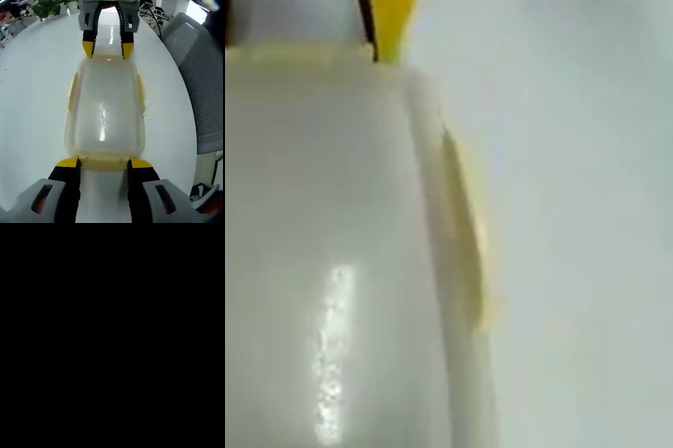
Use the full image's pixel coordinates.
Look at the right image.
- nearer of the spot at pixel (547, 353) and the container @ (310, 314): the container @ (310, 314)
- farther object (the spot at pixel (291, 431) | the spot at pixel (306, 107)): the spot at pixel (306, 107)
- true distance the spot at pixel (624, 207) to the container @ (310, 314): 144 millimetres
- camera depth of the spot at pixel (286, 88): 175 millimetres
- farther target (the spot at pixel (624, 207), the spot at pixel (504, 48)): the spot at pixel (504, 48)
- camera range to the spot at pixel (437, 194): 168 millimetres
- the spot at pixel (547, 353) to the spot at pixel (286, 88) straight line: 142 millimetres
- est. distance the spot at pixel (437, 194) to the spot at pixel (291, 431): 96 millimetres
